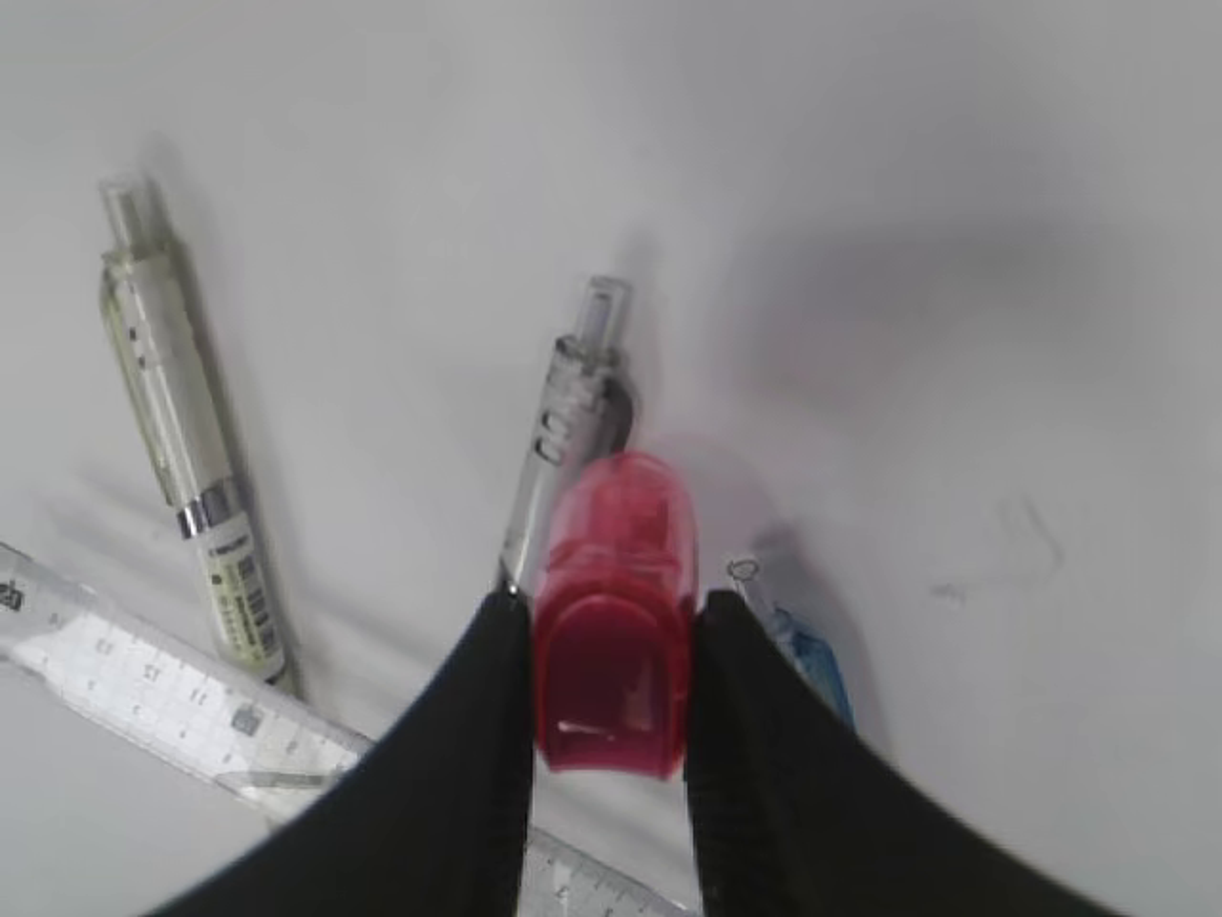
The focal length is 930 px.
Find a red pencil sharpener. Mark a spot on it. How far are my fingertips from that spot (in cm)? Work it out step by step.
Where the fingertips would meet: at (606, 618), depth ≈ 12.1 cm
Red pencil sharpener: at (617, 597), depth ≈ 10.5 cm
Ahead = object depth − fingertip depth = 10.5 − 12.1 = -1.6 cm
Right of the fingertips ≈ 0.1 cm
Down from the fingertips ≈ -0.6 cm
Straight-line distance = √(ahead² + right² + down²) = √((-1.6)² + 0.1² + (-0.6)²) = 1.7 cm
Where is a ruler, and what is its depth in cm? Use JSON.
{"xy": [218, 725], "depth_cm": 18.2}
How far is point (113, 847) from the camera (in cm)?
22.0
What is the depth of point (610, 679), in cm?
10.9
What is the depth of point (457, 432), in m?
0.165
